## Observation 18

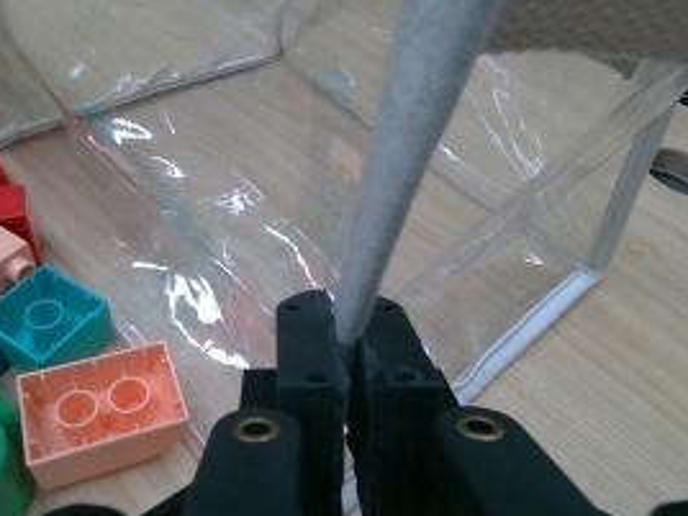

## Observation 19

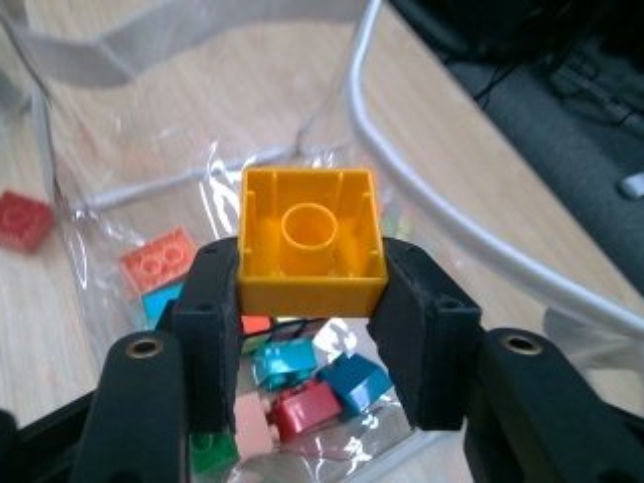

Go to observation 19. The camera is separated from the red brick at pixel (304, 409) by 24 cm.
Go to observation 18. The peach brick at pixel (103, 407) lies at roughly 18 cm from the camera.
